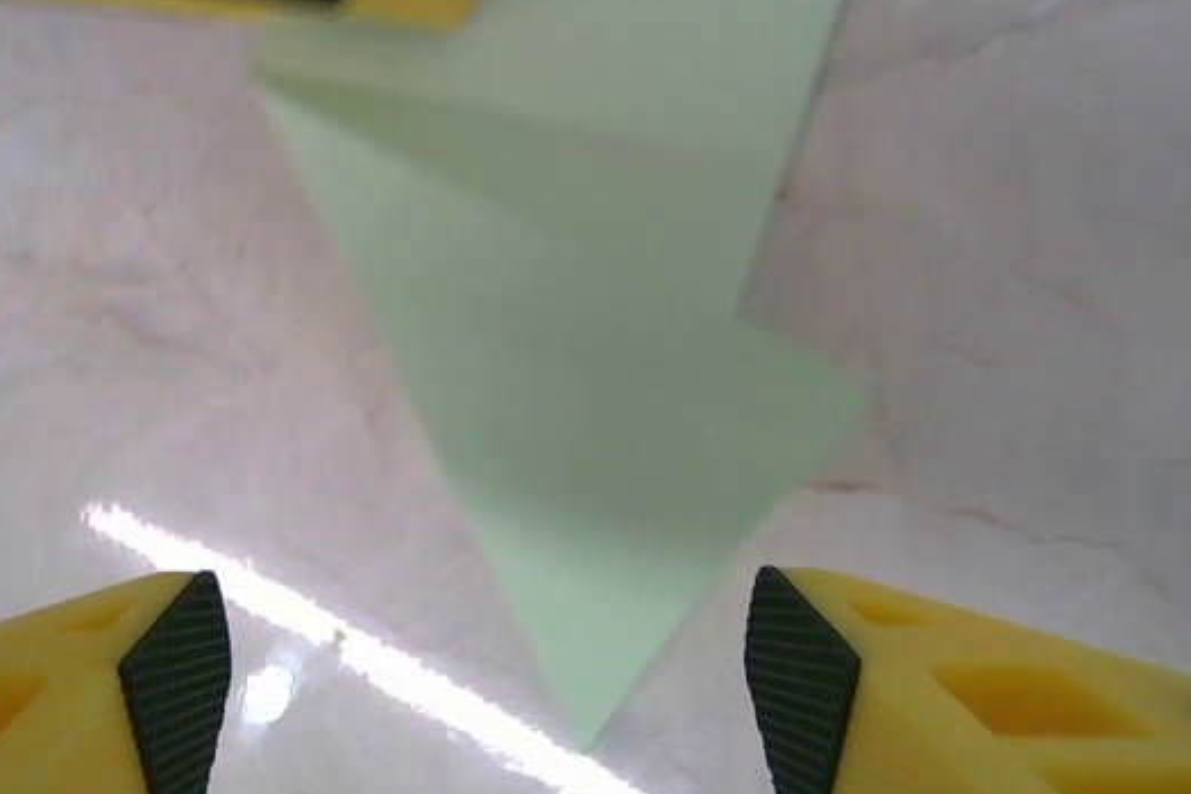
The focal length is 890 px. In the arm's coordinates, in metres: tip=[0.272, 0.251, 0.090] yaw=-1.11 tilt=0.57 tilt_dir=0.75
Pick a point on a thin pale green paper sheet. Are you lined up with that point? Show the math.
Thin pale green paper sheet: at (545, 180)
Going straight down, the gripper lands at: (561, 499)
Gap right in the image ≈ -0.001 m
Gap up in the image ≈ 0.061 m
Image right, in the arm's axes = (cos(yaw), sin(yaw)) = (cos(-1.11), sin(-1.11)) = (0.445, -0.896)
Image up, in the arm's axes = (-sin(yaw), cos(yaw)) = (0.896, 0.445)
Move = gap right × image right + gap up × image up = -0.001 × (0.445, -0.896) + 0.061 × (0.896, 0.445) = (0.054, 0.028) m
New position = tip + move = (0.272, 0.251) + (0.054, 0.028) = (0.326, 0.279) m
Distance to move = √(0.054² + 0.028²) = 0.061 m
Lined up (within 0.02 m)? 0.061 ≥ 0.02, so no
